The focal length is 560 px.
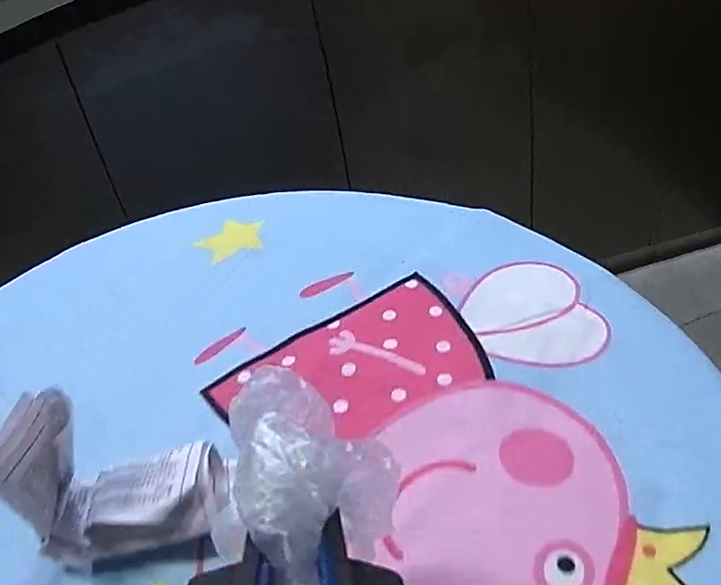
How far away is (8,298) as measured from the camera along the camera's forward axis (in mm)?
355

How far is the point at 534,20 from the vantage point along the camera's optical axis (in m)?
0.79

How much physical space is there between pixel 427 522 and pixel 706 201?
1.28m

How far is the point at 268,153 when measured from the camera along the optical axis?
0.79 metres

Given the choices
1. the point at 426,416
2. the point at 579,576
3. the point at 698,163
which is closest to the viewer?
the point at 579,576

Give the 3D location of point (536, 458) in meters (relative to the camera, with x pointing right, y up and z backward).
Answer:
(0.068, -0.060, -0.196)

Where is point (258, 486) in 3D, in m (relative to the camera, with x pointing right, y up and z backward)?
(-0.020, -0.038, -0.103)

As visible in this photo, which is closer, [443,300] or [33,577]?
[33,577]

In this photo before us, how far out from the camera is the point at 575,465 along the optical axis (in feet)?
0.63

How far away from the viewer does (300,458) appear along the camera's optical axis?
10.7 centimetres

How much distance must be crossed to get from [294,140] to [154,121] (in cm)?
20.4

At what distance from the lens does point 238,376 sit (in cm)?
25.4

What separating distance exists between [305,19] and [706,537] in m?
0.73

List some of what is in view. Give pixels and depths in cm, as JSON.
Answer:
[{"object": "table", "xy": [133, 309], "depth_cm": 31.3}]

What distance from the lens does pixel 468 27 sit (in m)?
0.77

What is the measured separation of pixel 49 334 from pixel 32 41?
0.51 m

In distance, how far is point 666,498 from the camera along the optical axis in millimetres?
172

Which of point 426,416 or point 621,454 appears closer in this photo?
point 621,454
